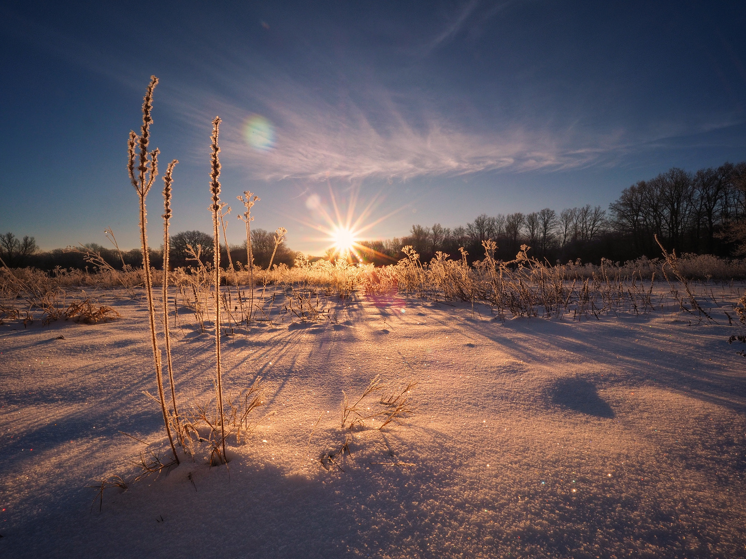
The estimate for the length of the dried seed head at (215, 166) is 162 mm.
The dead vegetation clump at (369, 413) is roughly 242 mm across.
In reality, the dried seed head at (215, 166) is 15 mm wide.
The dried seed head at (215, 166) sits 603 mm from the camera.
In the real scene, the dried seed head at (215, 166) and the dead vegetation clump at (369, 413) are separated by 634 mm, point to point.
